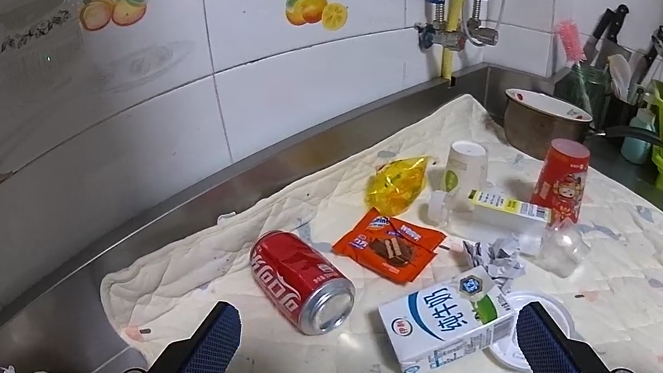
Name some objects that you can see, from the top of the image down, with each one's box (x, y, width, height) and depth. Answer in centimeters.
1. white plastic bottle: [620, 106, 35, 58]; 61.3 cm
2. red soda can: [530, 138, 60, 85]; 40.3 cm
3. white paper cup: [443, 140, 45, 71]; 44.8 cm
4. yellow plastic wrapper: [366, 156, 65, 60]; 46.2 cm
5. orange snack wrapper: [332, 208, 114, 76]; 38.9 cm
6. red soda can: [250, 231, 105, 104]; 29.5 cm
7. crumpled paper: [463, 237, 63, 54]; 35.3 cm
8. white plastic lid: [488, 291, 87, 80]; 30.2 cm

